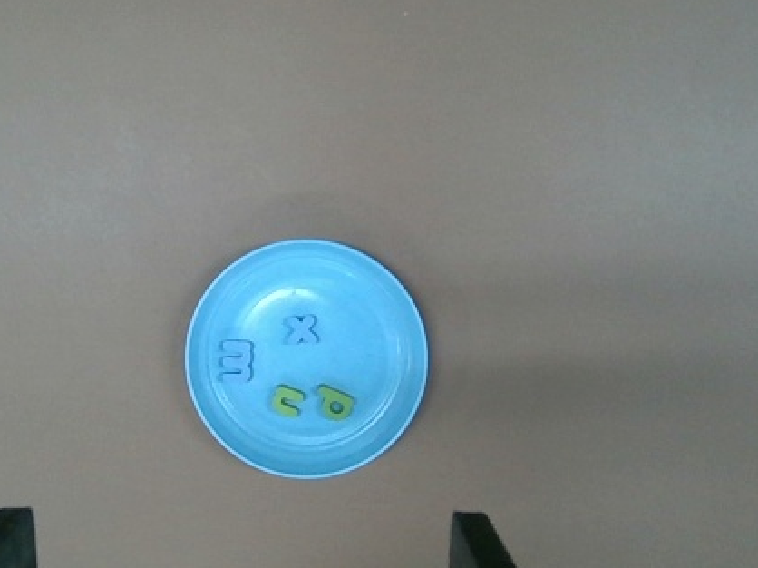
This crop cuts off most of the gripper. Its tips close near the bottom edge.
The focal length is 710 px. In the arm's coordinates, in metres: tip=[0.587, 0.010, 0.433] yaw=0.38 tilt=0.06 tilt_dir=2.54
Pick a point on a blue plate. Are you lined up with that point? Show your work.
Blue plate: pixel (307, 336)
Going straight down, the gripper lands at: (293, 339)
Gap right in the picture ≈ 0.013 m
Gap up in the picture ≈ 0.002 m
Picture right, in the arm's axes = (cos(yaw), sin(yaw)) = (cos(0.38), sin(0.38)) = (0.929, 0.371)
Picture up, in the arm's axes = (-sin(yaw), cos(yaw)) = (-0.371, 0.929)
Move = gap right × picture right + gap up × picture up = 0.013 × (0.929, 0.371) + 0.002 × (-0.371, 0.929) = (0.011, 0.007) m
Goal = tip + move = (0.587, 0.010) + (0.011, 0.007) = (0.598, 0.017) m
Length of the move = √(0.011² + 0.007²) = 0.013 m
Lined up (within 0.02 m)? 0.013 < 0.02, so yes
